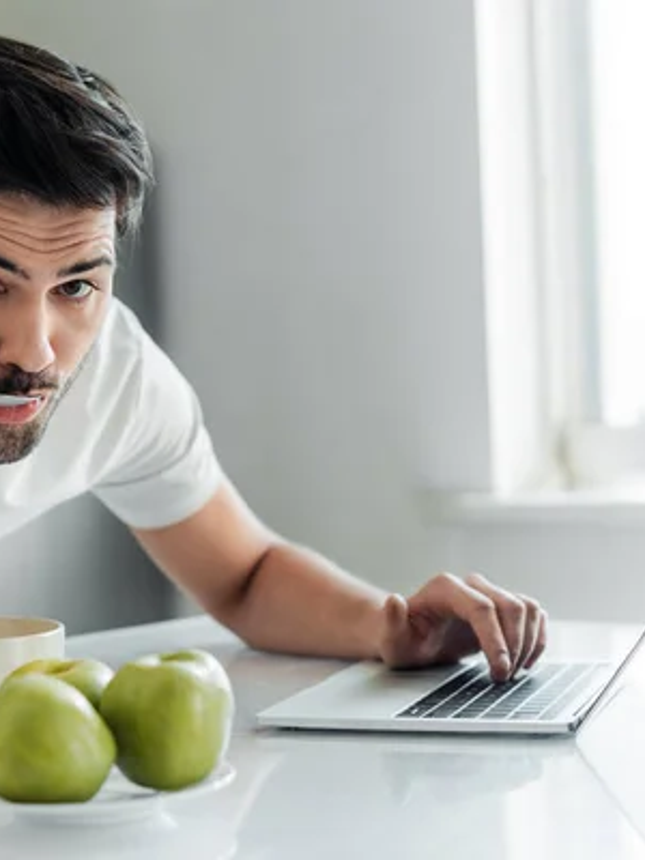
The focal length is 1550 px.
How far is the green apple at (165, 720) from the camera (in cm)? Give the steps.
Opposite edges: (167, 652), (167, 791)
Actual size ≈ 7.8 cm
Apparent size = 791 - 652 = 139 px
Depth = focal length · actual size / apparent size = 1550 · 7.8 / 139 = 87.0 cm
